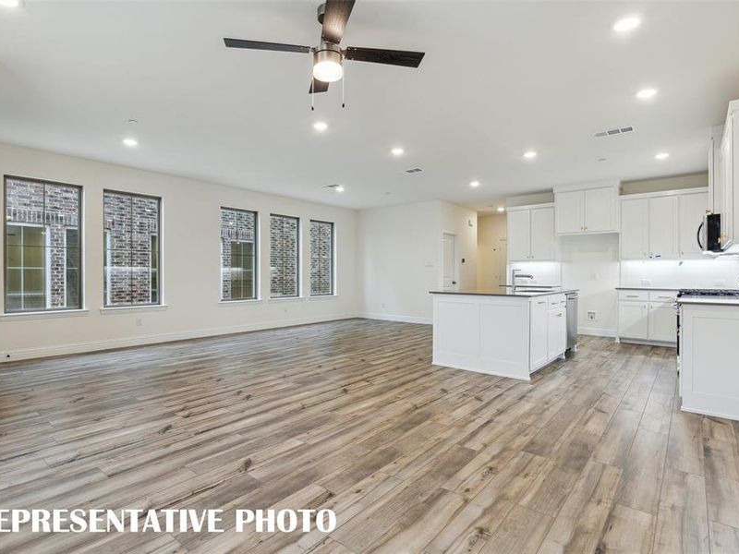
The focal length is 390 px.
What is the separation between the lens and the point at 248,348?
19.7 feet

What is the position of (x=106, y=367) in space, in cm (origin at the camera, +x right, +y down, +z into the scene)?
(-328, 113, 467)

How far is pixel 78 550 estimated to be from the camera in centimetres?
158

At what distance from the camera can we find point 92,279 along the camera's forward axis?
5.67 meters

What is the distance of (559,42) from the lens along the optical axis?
288 centimetres

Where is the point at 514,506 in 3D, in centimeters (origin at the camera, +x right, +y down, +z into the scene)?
(72, 116, 198)

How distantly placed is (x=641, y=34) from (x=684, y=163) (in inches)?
170

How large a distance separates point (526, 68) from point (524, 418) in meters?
2.87

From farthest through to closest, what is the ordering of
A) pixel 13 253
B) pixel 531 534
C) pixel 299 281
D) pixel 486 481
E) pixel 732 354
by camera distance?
pixel 299 281 → pixel 13 253 → pixel 732 354 → pixel 486 481 → pixel 531 534

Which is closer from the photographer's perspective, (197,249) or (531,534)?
(531,534)

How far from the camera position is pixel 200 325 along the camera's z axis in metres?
7.01

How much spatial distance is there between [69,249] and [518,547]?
657cm

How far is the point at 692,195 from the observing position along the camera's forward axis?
21.0ft

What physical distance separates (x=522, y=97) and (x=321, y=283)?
6.76 m

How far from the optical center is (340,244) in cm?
993

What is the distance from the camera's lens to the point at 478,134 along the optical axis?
4778mm

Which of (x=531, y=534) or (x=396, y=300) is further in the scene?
(x=396, y=300)

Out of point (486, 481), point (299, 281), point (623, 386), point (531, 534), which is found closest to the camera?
point (531, 534)

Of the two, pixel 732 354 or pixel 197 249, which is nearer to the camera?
pixel 732 354

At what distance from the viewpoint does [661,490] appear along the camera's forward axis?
2.16 meters

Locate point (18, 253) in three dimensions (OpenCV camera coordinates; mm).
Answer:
(-4823, -323, 5079)

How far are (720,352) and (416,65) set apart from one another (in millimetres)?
3350

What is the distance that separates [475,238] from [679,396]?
7031mm
